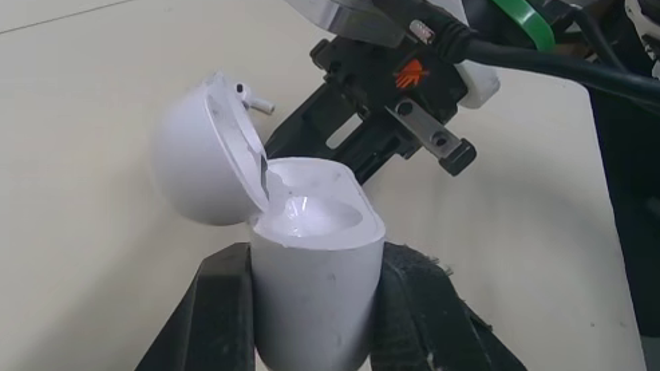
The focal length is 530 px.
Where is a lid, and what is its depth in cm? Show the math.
Pixel: (208, 156)
Endpoints: (186, 93), (228, 223)
Size in pixels = √((228 − 186)² + (223 − 93)²) = 137 px
Physical size ≈ 2.1 cm
Distance = focal length × physical size ÷ size in pixels = 530 × 2.1 ÷ 137 = 8.1 cm
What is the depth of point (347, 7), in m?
0.167
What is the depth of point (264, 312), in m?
0.081
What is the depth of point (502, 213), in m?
0.357
